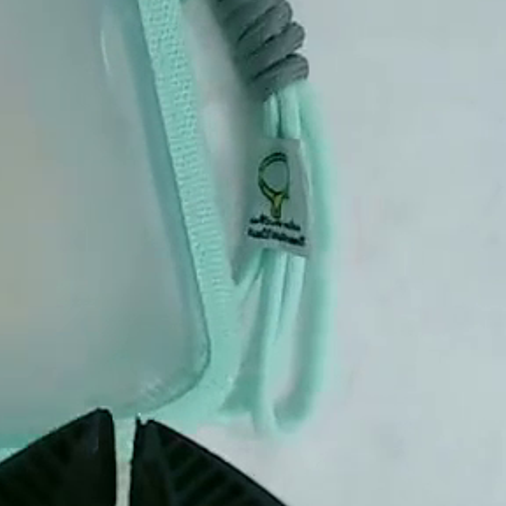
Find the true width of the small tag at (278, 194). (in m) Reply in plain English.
A grasp on the small tag at (278, 194) requires a jaw opening of about 0.015 metres.
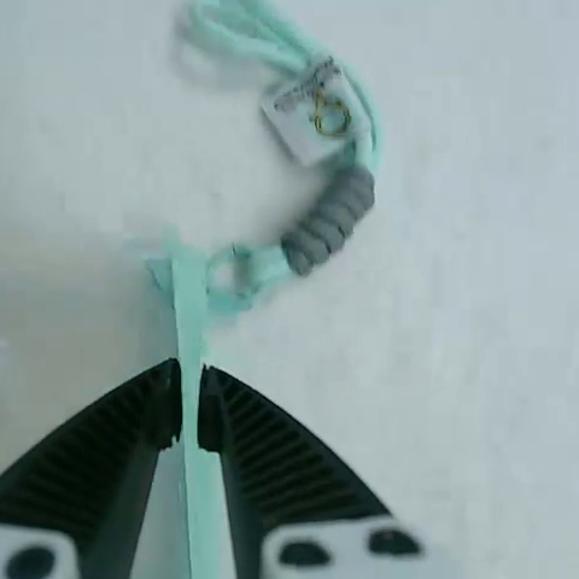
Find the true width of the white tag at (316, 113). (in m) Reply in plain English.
A grasp on the white tag at (316, 113) requires a jaw opening of about 0.031 metres.
